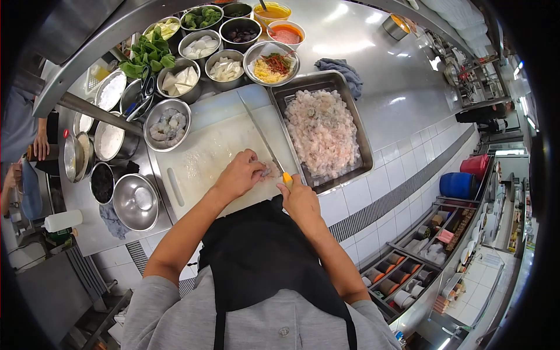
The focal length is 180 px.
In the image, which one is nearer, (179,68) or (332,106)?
(179,68)

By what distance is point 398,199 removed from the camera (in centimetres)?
181.9

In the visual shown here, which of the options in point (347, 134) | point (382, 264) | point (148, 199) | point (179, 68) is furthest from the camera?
point (382, 264)

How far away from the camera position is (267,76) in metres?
0.460

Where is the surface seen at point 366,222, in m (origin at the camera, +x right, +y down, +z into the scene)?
(1.072, 0.506, 1.781)

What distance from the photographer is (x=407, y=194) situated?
1.869 m

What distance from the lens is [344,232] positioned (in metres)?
1.798

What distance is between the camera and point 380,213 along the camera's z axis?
1785mm

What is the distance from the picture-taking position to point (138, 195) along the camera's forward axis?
0.468 meters

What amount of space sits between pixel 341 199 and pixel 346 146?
46.34 inches

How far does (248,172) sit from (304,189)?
139 millimetres

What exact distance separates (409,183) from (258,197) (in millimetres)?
2259

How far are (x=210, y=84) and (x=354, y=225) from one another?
1.884 m

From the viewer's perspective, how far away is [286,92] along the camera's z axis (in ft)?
1.817

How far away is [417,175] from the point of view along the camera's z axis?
1.857 metres

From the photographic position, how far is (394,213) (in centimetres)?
179.1

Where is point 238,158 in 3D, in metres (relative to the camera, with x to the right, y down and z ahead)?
(-0.082, -0.047, 0.426)

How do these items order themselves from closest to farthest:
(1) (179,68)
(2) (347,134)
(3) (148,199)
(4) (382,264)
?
(1) (179,68) → (3) (148,199) → (2) (347,134) → (4) (382,264)

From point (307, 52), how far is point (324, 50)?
205 millimetres

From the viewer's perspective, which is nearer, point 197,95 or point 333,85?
point 197,95

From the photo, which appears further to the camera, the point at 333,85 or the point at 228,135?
the point at 333,85

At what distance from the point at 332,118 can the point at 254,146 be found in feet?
0.854

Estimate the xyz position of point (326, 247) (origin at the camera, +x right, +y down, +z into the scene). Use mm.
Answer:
(121, 155, 363)
